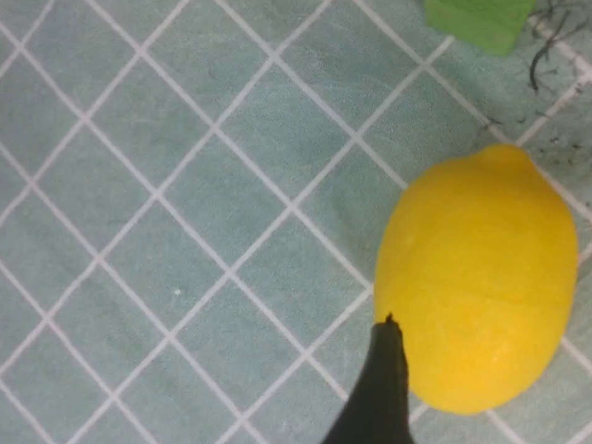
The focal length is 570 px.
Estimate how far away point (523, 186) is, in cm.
17.5
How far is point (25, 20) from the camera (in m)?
0.268
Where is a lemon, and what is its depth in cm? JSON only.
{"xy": [477, 277], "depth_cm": 16.6}
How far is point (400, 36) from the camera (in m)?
0.234
